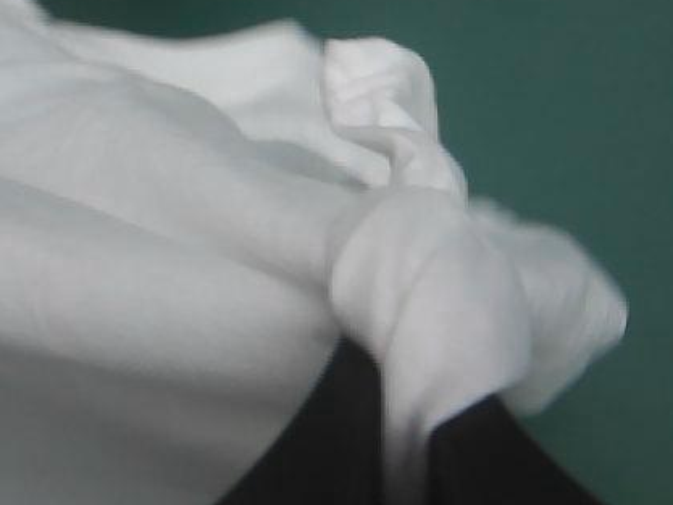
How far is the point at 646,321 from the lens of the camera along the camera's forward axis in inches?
13.21

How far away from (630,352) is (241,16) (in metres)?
0.224

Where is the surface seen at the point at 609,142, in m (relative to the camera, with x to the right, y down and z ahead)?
(0.118, -0.047, 0.338)

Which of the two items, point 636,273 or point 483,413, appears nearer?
point 483,413

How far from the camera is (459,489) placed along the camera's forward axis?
0.253ft

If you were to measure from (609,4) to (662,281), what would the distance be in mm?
123

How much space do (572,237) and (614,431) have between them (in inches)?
3.21

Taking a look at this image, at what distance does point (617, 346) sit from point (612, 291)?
0.075ft

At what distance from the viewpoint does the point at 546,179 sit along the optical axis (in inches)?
13.40

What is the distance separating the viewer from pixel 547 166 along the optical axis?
13.40 inches

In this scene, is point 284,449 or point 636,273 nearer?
point 284,449

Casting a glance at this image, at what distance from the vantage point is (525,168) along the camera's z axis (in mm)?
341

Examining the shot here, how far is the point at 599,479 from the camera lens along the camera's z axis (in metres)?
0.336

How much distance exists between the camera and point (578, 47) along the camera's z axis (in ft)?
1.114

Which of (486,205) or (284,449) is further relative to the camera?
(486,205)

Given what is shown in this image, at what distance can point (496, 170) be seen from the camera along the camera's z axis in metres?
0.342

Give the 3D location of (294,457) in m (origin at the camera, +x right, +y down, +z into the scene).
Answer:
(-0.004, 0.021, 0.085)

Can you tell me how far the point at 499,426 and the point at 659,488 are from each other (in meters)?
0.281

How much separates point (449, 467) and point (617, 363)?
277 mm

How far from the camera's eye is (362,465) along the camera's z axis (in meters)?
0.083

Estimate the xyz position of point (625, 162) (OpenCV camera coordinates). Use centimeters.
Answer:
(12.5, -3.9, 33.7)
